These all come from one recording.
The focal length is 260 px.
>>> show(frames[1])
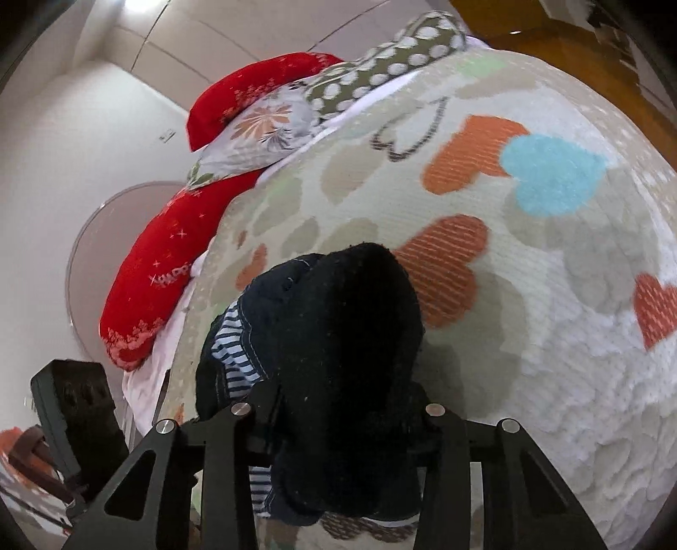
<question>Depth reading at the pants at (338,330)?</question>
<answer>Approximately 7.7 cm</answer>
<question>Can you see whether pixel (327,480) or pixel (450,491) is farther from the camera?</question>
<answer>Pixel (327,480)</answer>
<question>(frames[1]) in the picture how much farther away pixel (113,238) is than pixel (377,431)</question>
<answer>Approximately 114.8 cm</answer>
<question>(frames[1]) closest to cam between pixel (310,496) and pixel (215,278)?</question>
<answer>Pixel (310,496)</answer>
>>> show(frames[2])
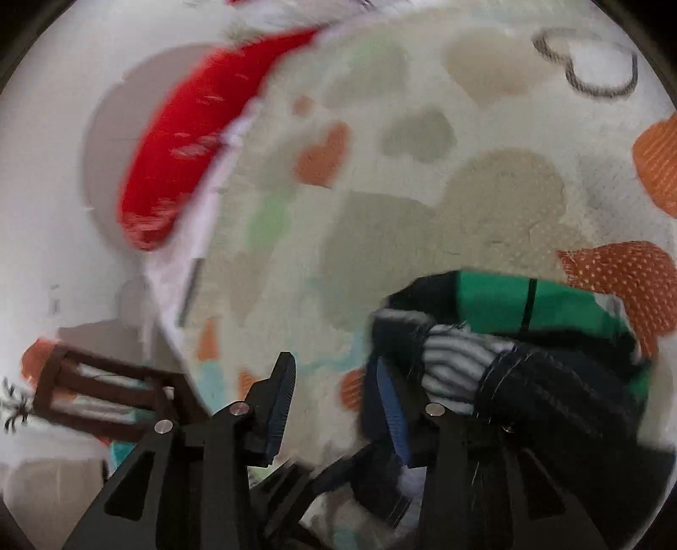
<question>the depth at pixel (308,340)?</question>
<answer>Approximately 22.3 cm</answer>
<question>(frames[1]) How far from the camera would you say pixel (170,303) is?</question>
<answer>Approximately 74.9 cm</answer>
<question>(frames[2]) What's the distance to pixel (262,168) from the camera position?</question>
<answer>Approximately 35.7 cm</answer>
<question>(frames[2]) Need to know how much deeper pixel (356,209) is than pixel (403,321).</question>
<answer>Approximately 8.5 cm</answer>
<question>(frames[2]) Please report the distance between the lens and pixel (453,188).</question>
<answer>Approximately 15.2 cm</answer>
